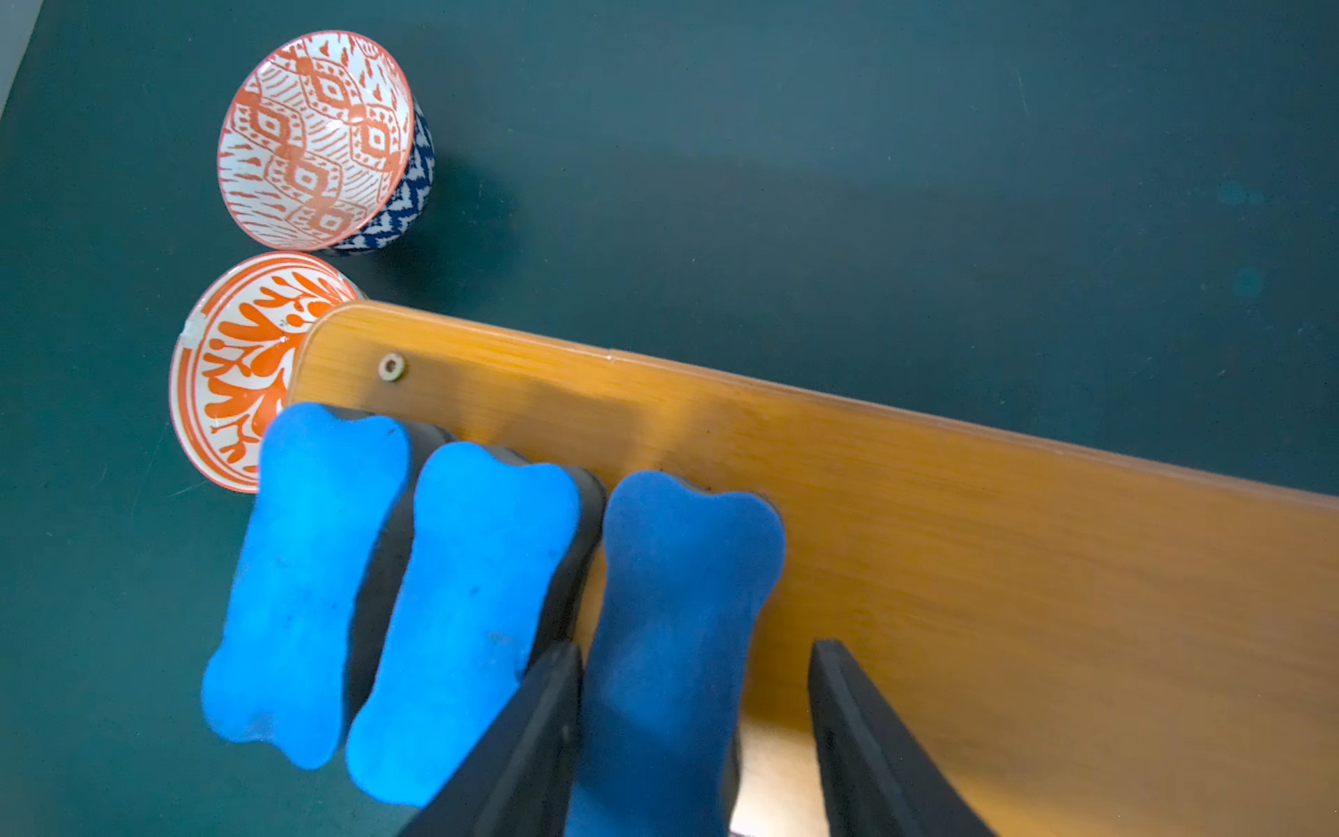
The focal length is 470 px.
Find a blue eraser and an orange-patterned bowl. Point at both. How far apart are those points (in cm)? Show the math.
Blue eraser: pixel (694, 550), depth ≈ 8.5 cm
Orange-patterned bowl: pixel (248, 323), depth ≈ 25.4 cm
Gap across the image ≈ 24.5 cm
Depth gap = 25.4 - 8.5 = 16.9 cm
Total distance = sqrt(gap across the image^2 + depth gap^2) = sqrt(24.5^2 + 16.9^2) = 29.8 cm
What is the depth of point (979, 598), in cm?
10.6
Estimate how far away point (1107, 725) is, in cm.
10.0
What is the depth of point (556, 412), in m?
0.123
